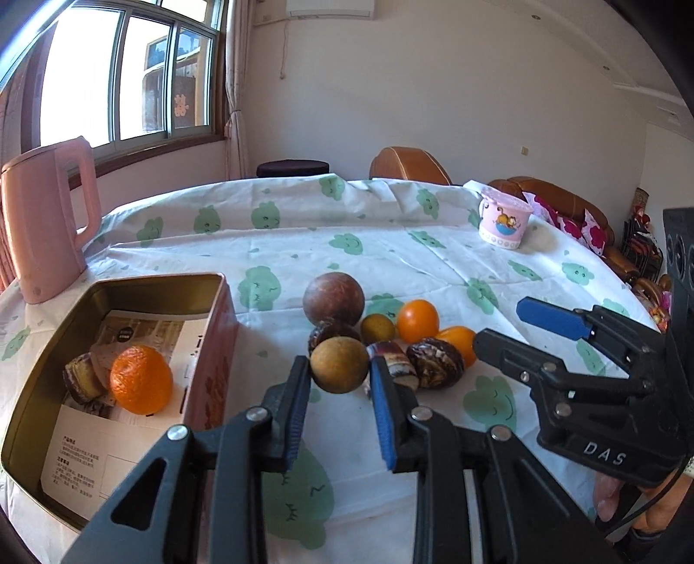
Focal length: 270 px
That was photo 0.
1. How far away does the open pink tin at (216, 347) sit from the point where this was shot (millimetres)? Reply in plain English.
Its depth is about 150 mm.
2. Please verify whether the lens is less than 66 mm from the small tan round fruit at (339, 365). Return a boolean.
false
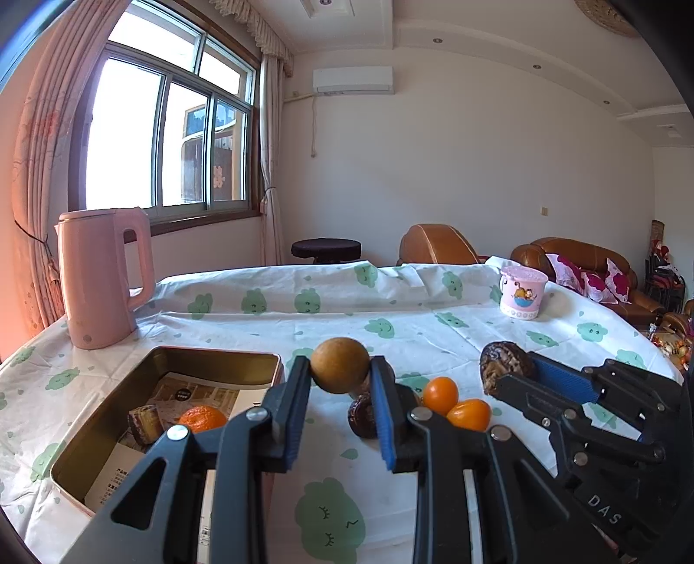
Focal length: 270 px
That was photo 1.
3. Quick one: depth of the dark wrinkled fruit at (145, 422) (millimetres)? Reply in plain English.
Its depth is about 154 mm.
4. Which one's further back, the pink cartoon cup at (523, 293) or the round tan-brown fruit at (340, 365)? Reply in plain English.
My answer is the pink cartoon cup.
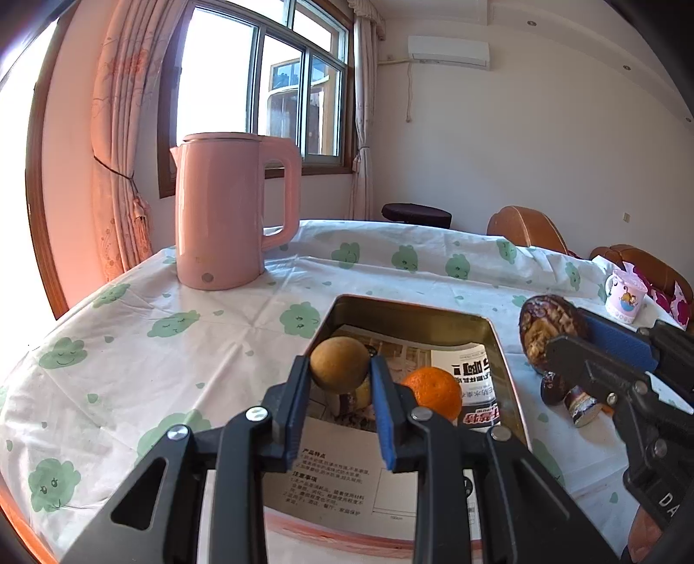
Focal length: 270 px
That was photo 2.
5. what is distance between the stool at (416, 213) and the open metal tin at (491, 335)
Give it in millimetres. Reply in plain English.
My estimate is 1972 mm.
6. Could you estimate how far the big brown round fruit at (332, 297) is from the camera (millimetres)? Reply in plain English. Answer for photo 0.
186 mm.
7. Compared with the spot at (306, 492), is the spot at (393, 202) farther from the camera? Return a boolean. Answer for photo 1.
true
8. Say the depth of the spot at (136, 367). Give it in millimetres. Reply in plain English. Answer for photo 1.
196 mm.
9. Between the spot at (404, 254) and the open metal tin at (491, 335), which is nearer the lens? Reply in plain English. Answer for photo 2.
The open metal tin at (491, 335) is in front.
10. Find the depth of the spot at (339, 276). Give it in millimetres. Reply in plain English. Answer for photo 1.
Looks like 482 mm.
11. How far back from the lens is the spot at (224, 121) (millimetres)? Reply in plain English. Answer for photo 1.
It's roughly 1673 mm from the lens.
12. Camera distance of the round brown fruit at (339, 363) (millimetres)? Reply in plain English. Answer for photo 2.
That's 108 mm.
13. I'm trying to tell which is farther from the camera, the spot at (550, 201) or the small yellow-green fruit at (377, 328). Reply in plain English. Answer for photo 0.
The spot at (550, 201) is the more distant one.
